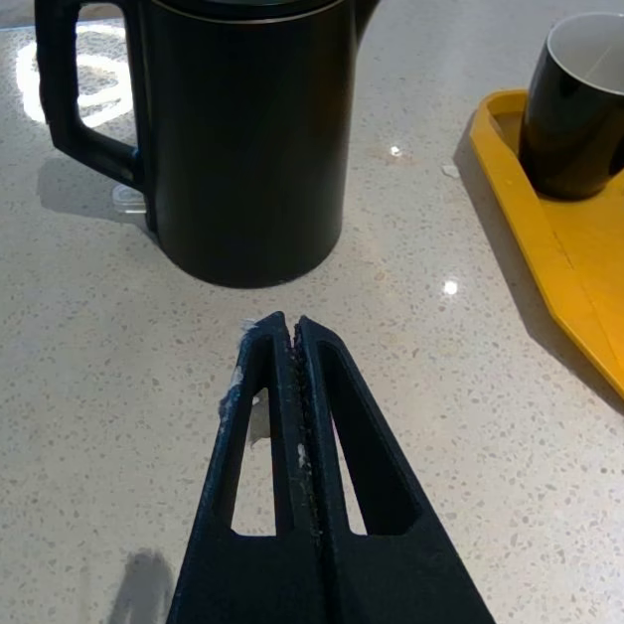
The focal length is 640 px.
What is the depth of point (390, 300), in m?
0.42
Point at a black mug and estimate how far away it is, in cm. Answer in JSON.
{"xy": [603, 95], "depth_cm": 38.1}
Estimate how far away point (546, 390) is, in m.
0.38
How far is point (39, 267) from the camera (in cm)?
43.5
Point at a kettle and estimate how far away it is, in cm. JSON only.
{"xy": [241, 63], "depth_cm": 29.7}
